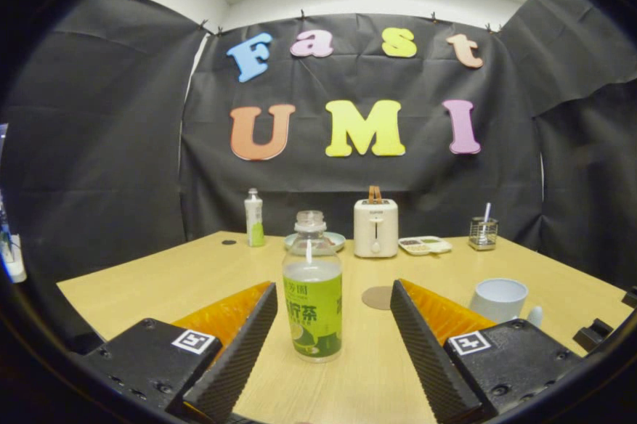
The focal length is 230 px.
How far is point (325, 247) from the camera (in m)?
0.206
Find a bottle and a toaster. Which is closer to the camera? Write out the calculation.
Bottle: pixel (311, 265), depth ≈ 19.2 cm
Toaster: pixel (376, 213), depth ≈ 59.0 cm
Compare the depths: 19.2 < 59.0
Closer: bottle
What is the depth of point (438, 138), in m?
0.908
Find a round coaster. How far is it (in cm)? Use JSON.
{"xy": [376, 296], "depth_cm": 37.5}
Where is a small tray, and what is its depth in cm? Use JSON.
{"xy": [421, 245], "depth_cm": 63.6}
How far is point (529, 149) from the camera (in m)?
0.840
